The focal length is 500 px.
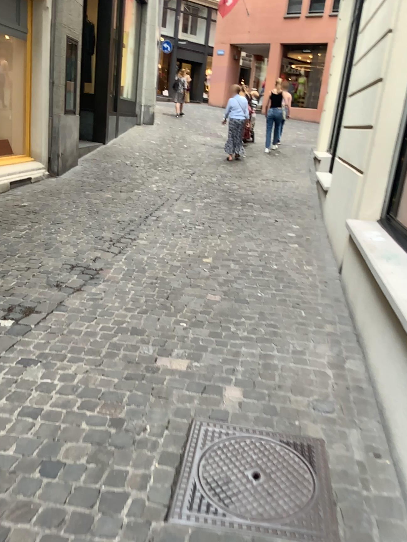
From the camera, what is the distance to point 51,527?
5.44 ft

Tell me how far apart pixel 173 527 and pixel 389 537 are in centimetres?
75

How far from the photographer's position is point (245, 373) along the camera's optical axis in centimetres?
271

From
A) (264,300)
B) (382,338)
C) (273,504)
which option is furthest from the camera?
(264,300)

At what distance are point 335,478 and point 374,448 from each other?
30 centimetres

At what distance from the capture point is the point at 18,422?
2162mm

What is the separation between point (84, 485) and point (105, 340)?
117 centimetres

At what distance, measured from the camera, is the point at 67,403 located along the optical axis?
7.58ft

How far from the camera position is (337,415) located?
241cm

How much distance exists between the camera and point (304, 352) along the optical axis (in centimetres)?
300

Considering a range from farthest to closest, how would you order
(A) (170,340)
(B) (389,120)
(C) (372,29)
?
(C) (372,29) → (B) (389,120) → (A) (170,340)

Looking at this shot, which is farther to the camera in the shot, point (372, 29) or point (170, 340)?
point (372, 29)

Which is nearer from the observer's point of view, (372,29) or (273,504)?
(273,504)

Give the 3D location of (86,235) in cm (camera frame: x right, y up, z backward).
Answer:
(-116, 36, -495)

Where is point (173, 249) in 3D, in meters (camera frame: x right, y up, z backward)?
(-0.29, 0.21, -4.73)

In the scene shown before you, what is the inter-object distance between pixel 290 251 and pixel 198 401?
2.78 meters

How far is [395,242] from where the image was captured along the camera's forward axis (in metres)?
3.50

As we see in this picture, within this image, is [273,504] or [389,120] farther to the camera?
[389,120]

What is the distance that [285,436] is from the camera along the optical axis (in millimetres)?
2229

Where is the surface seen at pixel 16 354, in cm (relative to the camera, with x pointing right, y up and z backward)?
(-102, -45, -273)

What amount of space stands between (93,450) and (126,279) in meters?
2.00

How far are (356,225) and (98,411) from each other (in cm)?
251

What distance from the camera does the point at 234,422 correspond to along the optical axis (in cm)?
229
